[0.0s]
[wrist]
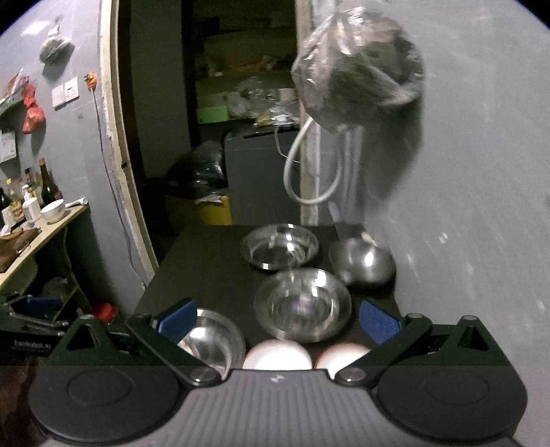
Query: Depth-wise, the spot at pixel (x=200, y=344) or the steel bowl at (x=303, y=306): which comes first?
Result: the spot at pixel (x=200, y=344)
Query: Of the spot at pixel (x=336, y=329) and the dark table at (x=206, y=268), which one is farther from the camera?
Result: the dark table at (x=206, y=268)
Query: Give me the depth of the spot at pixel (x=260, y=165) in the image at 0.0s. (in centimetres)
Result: about 122 cm
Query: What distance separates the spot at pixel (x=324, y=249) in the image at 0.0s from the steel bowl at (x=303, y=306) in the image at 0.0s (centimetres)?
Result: about 18 cm
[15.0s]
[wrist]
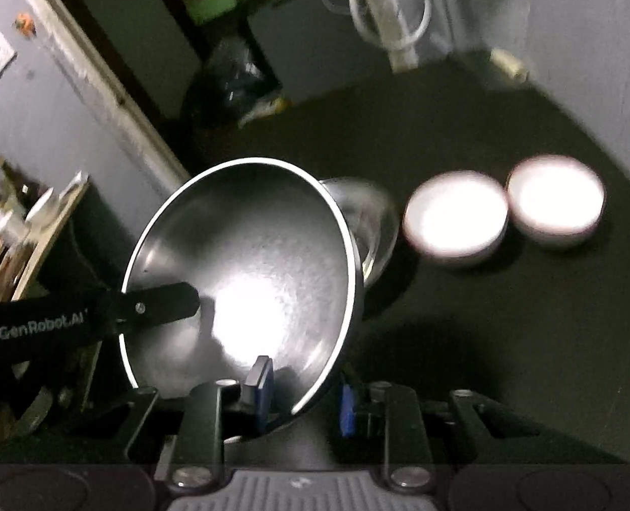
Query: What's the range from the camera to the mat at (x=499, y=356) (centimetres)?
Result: about 23 cm
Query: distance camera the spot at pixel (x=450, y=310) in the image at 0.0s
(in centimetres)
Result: about 26 cm
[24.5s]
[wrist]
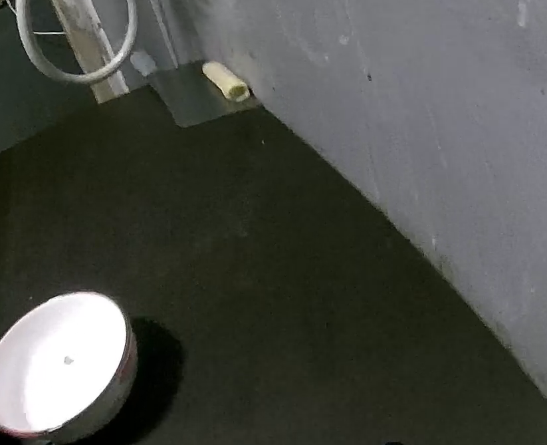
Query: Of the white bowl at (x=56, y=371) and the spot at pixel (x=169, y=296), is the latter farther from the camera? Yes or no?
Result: yes
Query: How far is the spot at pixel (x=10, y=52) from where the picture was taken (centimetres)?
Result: about 102 cm
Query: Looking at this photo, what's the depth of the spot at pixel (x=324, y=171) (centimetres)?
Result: about 36 cm
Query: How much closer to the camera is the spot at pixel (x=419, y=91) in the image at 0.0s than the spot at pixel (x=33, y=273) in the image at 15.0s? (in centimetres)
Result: 46 cm
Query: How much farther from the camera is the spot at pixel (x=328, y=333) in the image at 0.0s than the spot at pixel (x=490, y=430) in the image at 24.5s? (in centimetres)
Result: 18 cm
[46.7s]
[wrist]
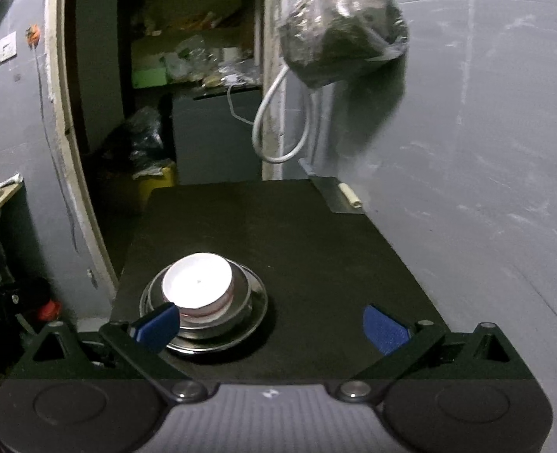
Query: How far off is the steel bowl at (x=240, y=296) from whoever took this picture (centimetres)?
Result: about 33 cm
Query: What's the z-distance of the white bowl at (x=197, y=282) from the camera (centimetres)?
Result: about 33 cm
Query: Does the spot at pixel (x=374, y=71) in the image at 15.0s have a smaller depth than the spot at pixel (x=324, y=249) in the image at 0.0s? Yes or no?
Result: no
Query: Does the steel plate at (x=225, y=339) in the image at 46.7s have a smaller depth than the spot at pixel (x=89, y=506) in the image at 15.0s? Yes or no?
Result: no
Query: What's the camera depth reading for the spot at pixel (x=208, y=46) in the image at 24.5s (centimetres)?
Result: about 57 cm
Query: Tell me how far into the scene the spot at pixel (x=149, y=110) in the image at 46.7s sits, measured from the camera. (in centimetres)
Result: about 176 cm
